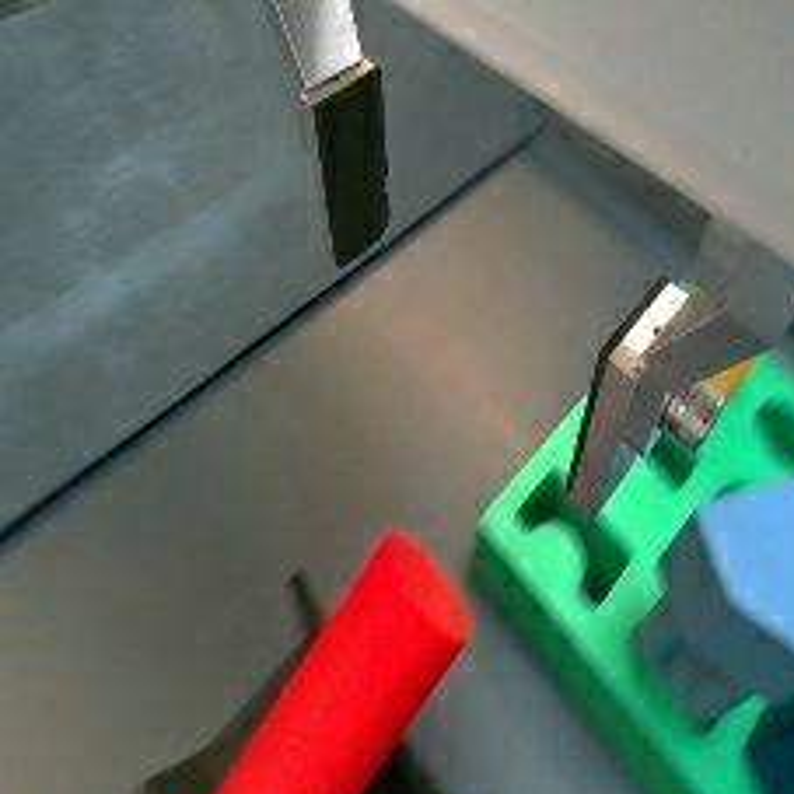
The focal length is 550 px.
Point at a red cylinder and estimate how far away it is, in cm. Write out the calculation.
Location: (403, 624)
Opposite edges: (278, 703), (377, 769)
Apparent size = sqrt((377 - 278)**2 + (769 - 703)**2) = 119 px
Physical size ~ 4.8 cm
Depth = focal length * physical size / apparent size = 550 * 4.8 / 119 = 22.2 cm
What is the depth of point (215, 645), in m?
0.330
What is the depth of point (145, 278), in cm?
37.7
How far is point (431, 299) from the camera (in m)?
0.459
